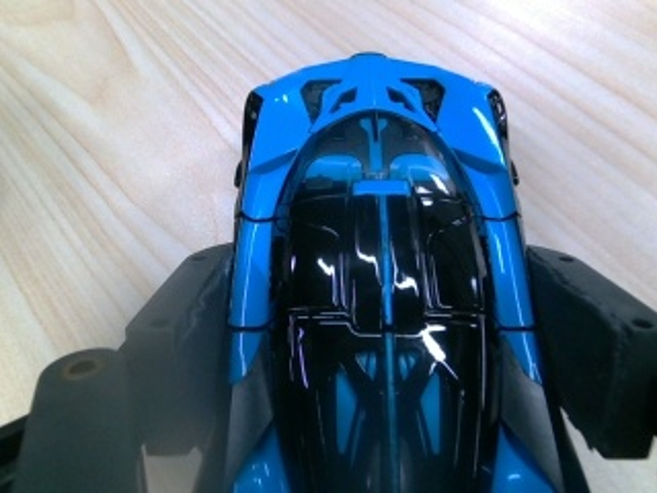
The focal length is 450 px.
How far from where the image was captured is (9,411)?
11.3cm

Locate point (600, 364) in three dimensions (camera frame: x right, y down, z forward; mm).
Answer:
(40, 17, 65)

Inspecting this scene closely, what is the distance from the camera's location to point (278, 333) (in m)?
0.074

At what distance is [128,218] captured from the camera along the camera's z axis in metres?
0.137

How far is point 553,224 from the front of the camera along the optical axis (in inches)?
4.94

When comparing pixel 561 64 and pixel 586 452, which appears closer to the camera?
pixel 586 452

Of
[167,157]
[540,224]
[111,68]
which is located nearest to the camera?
[540,224]

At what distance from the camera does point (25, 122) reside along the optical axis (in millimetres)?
159

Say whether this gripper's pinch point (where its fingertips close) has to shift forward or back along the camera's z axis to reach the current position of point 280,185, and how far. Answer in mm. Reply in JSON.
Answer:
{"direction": "back", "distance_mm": 25}

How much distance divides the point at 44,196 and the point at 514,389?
146 millimetres

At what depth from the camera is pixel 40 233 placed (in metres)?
0.137

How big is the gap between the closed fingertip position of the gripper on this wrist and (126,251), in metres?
0.073

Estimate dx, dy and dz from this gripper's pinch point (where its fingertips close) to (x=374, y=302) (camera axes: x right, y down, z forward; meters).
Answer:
(-0.003, 0.003, -0.041)

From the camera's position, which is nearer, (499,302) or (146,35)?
(499,302)

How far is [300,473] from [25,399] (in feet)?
0.285

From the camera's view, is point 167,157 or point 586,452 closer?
point 586,452

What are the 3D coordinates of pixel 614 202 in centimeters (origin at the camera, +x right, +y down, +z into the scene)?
(8.3, -1.3, 12.7)

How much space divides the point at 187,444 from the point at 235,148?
99 millimetres

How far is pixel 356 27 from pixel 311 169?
0.110m

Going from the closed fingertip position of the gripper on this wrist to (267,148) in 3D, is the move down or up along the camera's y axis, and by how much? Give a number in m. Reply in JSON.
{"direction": "up", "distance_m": 0.026}

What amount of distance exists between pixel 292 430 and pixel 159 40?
0.538 ft

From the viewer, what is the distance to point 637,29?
6.24 inches

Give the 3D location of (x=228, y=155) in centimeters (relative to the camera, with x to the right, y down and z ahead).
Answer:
(-3.2, -3.0, 14.6)

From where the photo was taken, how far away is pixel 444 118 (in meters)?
0.091

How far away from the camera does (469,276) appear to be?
74mm

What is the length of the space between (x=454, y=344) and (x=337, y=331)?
1.8 cm

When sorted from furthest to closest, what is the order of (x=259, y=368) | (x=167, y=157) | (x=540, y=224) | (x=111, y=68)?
(x=111, y=68) > (x=167, y=157) > (x=540, y=224) > (x=259, y=368)
